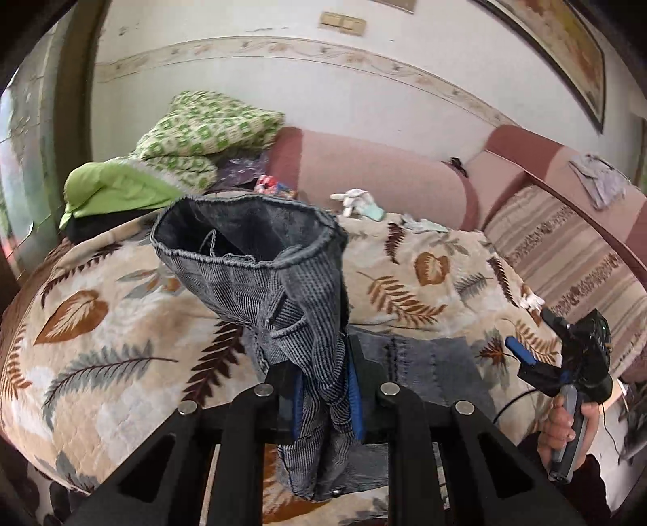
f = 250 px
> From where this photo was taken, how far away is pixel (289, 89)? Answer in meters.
0.734 meters.
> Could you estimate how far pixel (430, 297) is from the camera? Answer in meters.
0.472 meters.
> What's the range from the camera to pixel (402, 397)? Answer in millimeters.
72 millimeters.
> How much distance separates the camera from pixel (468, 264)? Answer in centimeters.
62.4 centimeters.
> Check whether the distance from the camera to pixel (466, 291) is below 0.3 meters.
No.
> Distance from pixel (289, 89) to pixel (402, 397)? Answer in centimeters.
101.5 centimeters.
